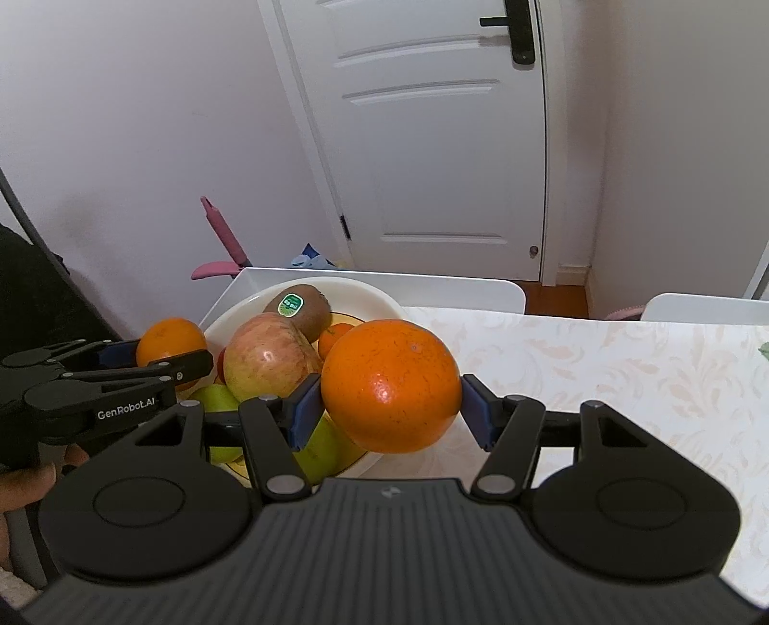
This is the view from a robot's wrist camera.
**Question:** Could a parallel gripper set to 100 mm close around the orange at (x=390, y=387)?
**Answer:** Yes.

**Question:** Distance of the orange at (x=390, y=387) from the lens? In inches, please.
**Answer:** Around 4.5 in.

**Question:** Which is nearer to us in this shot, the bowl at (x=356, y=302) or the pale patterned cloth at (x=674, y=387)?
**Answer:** The pale patterned cloth.

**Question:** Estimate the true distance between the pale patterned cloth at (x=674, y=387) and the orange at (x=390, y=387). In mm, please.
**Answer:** Around 238 mm.

